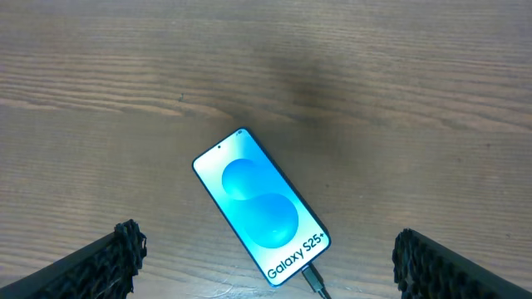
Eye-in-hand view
Prompt: aligned with the phone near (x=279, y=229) within 50 millimetres? Reply YES or NO.
Response: NO

Prompt: Quick one: fingertip distance to the thin connector? Roughly is fine. Answer in a sentence.
Response: I'd put it at 193 millimetres.

Prompt: How far does the camera sit from the phone? Roughly is fine. Tell me briefly.
Response: 268 millimetres.

